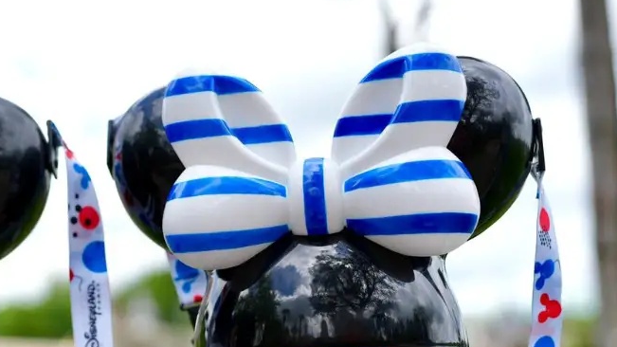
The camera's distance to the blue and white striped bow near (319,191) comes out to ninety-seven centimetres.
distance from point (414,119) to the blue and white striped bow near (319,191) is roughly seven centimetres
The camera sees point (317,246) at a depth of ninety-eight centimetres.
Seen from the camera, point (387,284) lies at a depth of ninety-six centimetres.
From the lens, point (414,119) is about ninety-five centimetres away.
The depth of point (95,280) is one hundred six centimetres.
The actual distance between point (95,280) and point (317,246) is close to sixteen centimetres.
